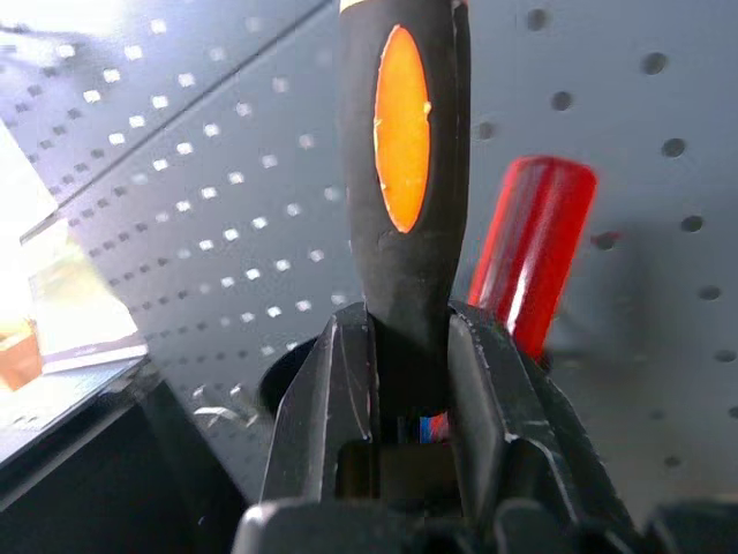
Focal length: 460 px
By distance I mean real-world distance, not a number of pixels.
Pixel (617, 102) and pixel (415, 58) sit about 10 cm from each other.
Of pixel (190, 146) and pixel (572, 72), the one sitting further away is pixel (190, 146).
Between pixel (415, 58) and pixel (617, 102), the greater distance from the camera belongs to pixel (617, 102).
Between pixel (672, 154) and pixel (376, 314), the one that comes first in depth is pixel (376, 314).
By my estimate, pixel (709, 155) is 13 cm from the camera.
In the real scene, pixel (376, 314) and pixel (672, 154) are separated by 12 cm, point to point.
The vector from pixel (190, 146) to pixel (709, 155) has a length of 23 cm.
